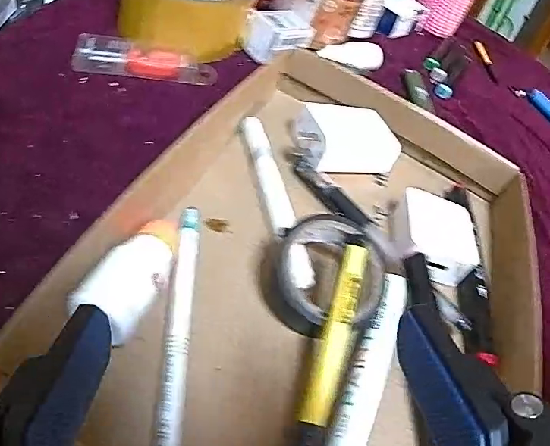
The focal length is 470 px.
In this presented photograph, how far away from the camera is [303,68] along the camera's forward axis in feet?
1.104

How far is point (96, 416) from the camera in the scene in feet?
0.528

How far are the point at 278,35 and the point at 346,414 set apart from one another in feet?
0.941

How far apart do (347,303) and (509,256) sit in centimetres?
14.6

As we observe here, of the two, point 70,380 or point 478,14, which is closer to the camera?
point 70,380

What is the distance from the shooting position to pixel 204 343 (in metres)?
0.197

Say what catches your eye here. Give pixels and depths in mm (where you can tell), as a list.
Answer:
- black marker (425,297)
- white glue bottle (125,282): 177 mm
- black tape roll (319,274): 241 mm
- yellow tape roll (182,5): 306 mm
- yellow marker (334,335): 192 mm
- cardboard tray (523,251): 264 mm

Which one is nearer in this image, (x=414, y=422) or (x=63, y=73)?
(x=414, y=422)

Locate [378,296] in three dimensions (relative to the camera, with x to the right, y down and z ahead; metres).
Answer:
(0.049, 0.035, 0.216)

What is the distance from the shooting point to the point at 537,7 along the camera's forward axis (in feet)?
4.056

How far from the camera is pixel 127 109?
28.5 cm

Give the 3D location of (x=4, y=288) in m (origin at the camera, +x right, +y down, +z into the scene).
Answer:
(-0.120, 0.031, 0.181)

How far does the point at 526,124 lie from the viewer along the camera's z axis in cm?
51.0

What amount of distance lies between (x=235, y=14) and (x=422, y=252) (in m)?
0.227

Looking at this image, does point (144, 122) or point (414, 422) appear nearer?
point (414, 422)

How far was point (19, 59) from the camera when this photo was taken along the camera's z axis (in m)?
0.280

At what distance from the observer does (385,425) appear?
196 mm

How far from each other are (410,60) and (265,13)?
20.6 cm
